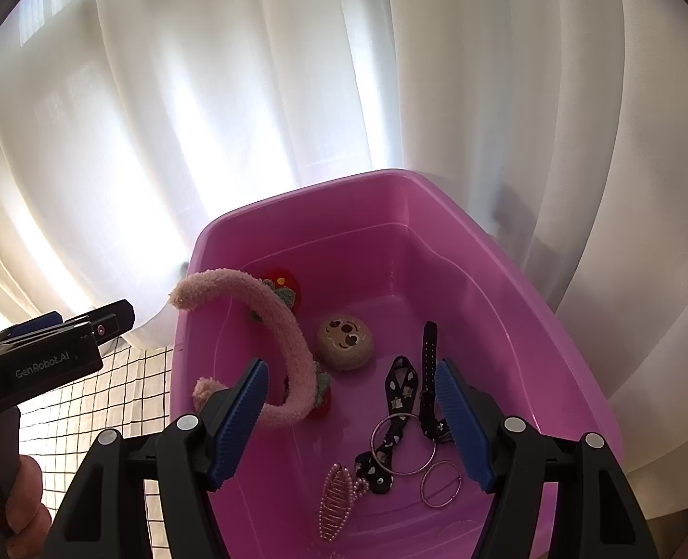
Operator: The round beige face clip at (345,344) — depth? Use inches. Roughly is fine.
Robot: 13
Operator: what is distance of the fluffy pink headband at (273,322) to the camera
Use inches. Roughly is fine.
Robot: 12
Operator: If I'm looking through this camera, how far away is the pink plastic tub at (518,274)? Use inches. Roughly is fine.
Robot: 8
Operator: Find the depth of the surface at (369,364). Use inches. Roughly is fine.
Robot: 14
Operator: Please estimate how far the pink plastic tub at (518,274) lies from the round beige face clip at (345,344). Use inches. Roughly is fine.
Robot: 8
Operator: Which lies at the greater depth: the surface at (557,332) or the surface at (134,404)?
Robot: surface at (134,404)
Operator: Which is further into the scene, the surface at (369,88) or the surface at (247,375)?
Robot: surface at (369,88)
